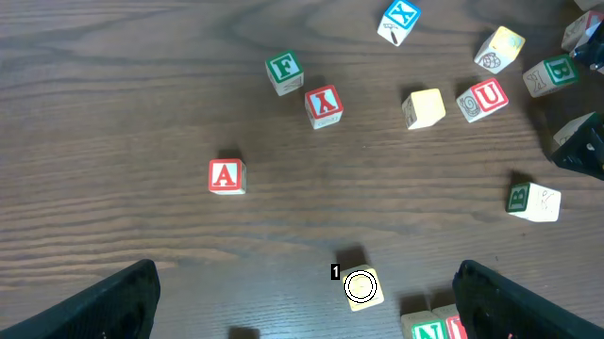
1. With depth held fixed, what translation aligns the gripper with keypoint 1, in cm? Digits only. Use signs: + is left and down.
[-5.1, 13.8]
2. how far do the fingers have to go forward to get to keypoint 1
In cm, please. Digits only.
12.5
